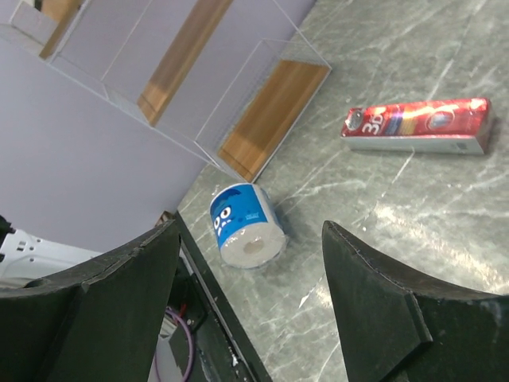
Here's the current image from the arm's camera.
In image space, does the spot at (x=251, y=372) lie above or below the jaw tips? In the 2D image, the spot at (x=251, y=372) is below the jaw tips.
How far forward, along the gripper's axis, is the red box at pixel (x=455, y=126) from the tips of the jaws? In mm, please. That'd be 217 millimetres.
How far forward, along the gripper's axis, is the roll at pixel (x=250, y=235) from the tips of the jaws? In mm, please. That'd be 171 millimetres.
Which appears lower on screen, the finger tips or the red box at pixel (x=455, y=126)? In the picture, the finger tips appear lower than the red box at pixel (x=455, y=126).
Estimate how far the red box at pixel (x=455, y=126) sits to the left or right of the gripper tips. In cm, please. 23.8 centimetres to the right or so.
